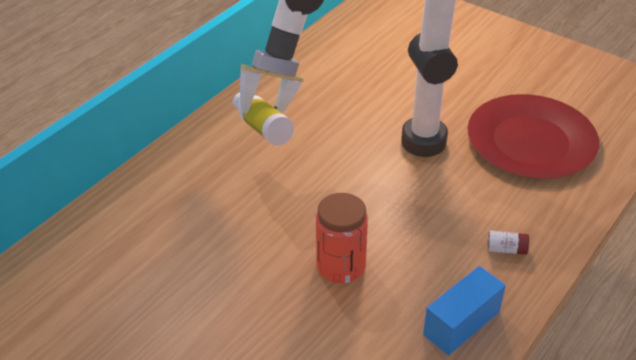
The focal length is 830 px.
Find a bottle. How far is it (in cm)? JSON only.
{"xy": [266, 121], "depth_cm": 128.9}
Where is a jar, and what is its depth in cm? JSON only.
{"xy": [341, 237], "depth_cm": 119.4}
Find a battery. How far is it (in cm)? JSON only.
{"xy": [508, 242], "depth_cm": 129.2}
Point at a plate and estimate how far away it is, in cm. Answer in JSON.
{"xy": [533, 136], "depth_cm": 151.3}
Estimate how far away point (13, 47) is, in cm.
311.5
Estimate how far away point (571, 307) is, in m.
2.209
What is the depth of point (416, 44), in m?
1.369
